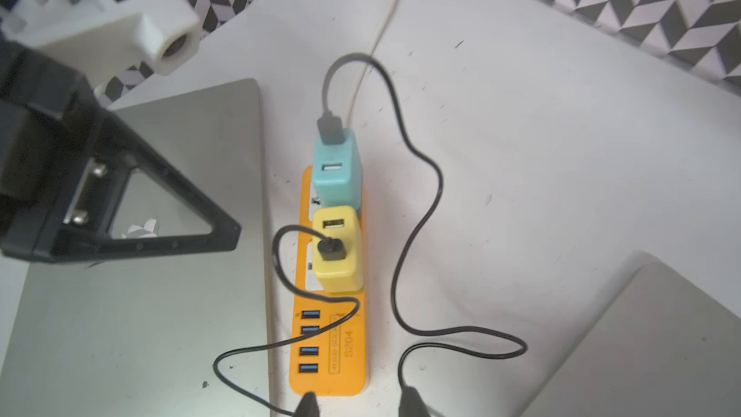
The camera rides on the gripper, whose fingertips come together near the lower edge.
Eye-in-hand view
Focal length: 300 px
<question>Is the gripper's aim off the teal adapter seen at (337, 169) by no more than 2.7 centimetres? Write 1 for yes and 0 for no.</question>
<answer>0</answer>
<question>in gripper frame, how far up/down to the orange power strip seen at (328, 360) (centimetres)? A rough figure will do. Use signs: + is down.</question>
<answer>6</answer>
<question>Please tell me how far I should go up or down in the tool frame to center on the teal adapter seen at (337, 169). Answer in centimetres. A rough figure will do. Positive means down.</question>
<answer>-4</answer>
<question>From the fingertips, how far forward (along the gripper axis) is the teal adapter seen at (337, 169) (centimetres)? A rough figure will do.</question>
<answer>12</answer>
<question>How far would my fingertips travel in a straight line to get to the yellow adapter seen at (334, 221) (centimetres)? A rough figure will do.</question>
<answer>10</answer>
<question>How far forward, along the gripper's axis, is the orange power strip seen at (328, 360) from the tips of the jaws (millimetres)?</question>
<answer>73</answer>
